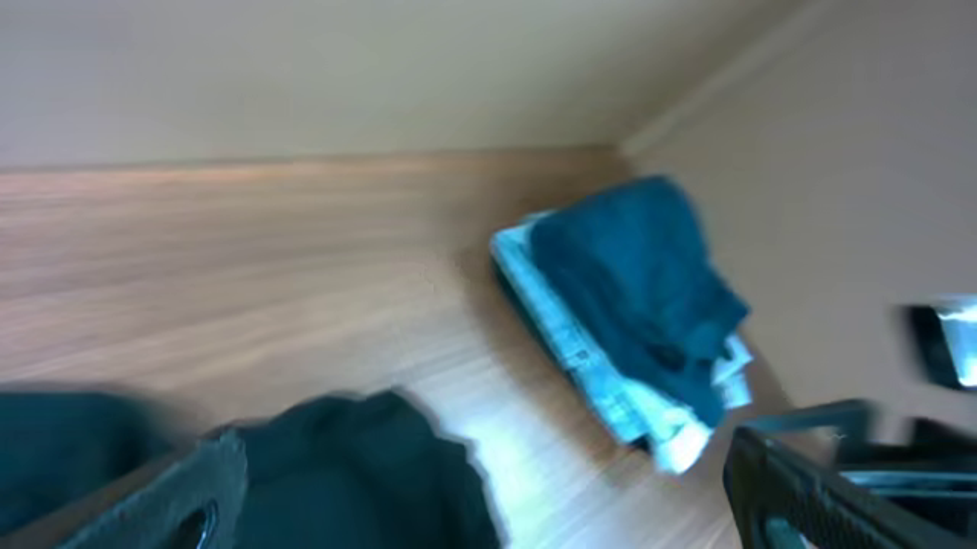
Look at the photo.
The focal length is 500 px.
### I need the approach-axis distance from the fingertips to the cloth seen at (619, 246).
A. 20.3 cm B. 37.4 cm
B. 37.4 cm

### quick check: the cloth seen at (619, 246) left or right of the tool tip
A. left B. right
B. right

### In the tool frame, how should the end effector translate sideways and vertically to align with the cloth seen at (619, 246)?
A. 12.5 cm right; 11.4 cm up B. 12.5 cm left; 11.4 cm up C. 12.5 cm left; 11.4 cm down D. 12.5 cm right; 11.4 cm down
D. 12.5 cm right; 11.4 cm down

